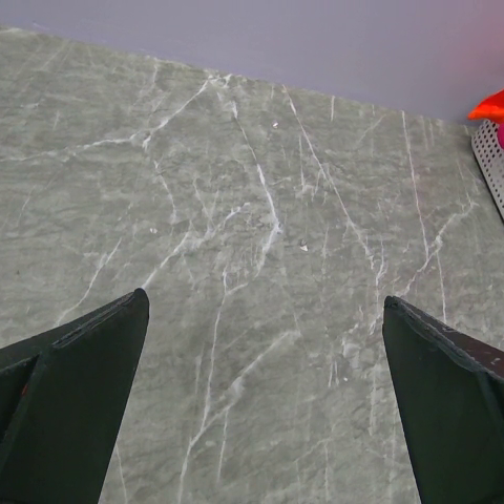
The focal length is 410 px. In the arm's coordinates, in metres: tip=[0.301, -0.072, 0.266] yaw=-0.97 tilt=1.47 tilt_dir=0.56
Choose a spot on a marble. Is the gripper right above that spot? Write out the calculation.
Marble: pixel (266, 207)
Going straight down, the gripper lands at: (155, 424)
Gap right in the image ≈ 0.088 m
Gap up in the image ≈ 0.257 m
Image right, in the arm's axes = (cos(yaw), sin(yaw)) = (cos(-0.97), sin(-0.97)) = (0.565, -0.825)
Image up, in the arm's axes = (-sin(yaw), cos(yaw)) = (0.825, 0.565)
Move = gap right · image right + gap up · image up = 0.088 · (0.565, -0.825) + 0.257 · (0.825, 0.565) = (0.262, 0.073) m
Target = tip + move = (0.301, -0.072) + (0.262, 0.073) = (0.563, 0.001) m
Length of the move = √(0.262² + 0.073²) = 0.272 m
Lined up (within 0.02 m)? 0.272 ≥ 0.02, so no
